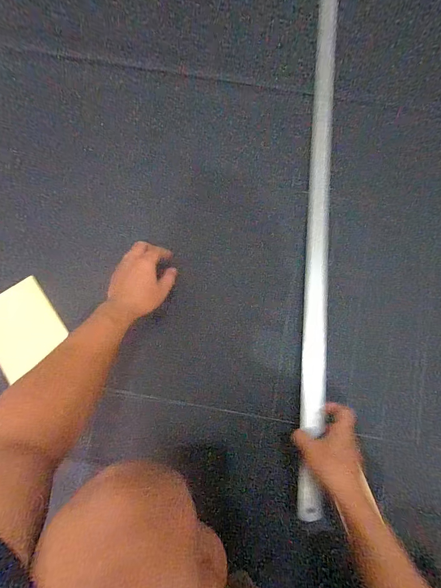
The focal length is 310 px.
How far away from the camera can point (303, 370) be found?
0.49 meters

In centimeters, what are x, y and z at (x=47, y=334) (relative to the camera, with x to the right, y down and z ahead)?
(-30.6, 7.7, 56.3)

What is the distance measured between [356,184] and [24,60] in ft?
2.23

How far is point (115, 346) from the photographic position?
1.338 feet

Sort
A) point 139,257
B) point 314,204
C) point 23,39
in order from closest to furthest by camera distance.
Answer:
point 139,257 < point 314,204 < point 23,39

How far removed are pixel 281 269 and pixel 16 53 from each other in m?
0.66

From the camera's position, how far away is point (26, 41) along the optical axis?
2.137 ft

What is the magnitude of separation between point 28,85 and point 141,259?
0.47m

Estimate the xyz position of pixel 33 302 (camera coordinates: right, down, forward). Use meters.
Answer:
(-0.330, 0.019, 0.567)

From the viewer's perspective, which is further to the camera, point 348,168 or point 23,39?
point 23,39

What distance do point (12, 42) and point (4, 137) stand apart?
0.585 feet

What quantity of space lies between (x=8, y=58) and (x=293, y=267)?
680 millimetres

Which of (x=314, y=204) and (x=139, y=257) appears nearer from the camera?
(x=139, y=257)

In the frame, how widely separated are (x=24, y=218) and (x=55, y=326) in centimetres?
29.3

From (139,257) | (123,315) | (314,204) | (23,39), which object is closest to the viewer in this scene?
(123,315)

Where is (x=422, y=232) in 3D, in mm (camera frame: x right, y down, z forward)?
(324, -95, 480)

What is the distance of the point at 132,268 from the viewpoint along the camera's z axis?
472mm

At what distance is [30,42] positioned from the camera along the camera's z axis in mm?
652

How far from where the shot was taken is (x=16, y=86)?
655mm

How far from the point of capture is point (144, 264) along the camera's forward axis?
49.0 centimetres

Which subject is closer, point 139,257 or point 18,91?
point 139,257

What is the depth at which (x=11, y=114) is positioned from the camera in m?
0.65

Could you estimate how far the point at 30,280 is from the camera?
584 millimetres
